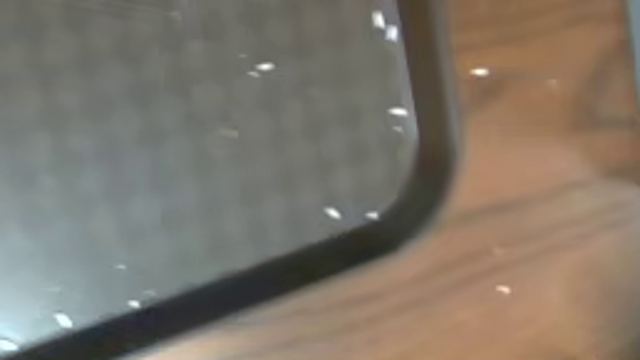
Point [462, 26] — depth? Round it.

38 cm

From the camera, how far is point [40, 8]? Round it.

28 cm

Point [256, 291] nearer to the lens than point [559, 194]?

yes

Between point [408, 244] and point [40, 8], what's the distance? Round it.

19 cm

